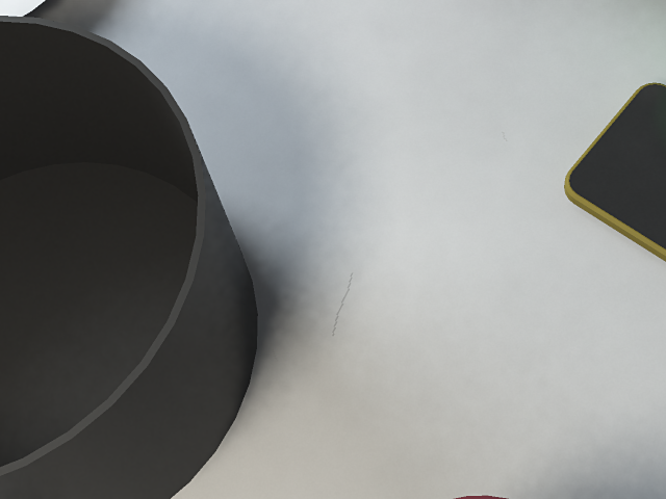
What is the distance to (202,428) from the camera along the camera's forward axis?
1.533ft

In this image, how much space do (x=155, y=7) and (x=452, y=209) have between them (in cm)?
20.1

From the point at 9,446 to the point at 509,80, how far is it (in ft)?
0.955

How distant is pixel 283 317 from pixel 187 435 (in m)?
0.083

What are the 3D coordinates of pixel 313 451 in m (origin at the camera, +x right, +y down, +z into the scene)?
(-0.008, 0.087, 0.489)

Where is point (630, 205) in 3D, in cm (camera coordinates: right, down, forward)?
(13.3, -2.0, 51.0)

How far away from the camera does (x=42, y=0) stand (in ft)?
1.939

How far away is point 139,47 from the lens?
596 millimetres

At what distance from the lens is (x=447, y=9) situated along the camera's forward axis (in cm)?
58.0

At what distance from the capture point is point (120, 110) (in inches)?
19.89

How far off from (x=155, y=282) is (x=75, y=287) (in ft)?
0.127

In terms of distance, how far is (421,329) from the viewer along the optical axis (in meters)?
0.507

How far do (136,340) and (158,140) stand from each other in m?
0.092

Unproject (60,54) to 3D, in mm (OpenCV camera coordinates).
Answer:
(-115, -82, 480)

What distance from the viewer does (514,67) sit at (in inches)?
22.04

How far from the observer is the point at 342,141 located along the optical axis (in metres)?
0.554

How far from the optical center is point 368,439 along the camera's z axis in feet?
1.602
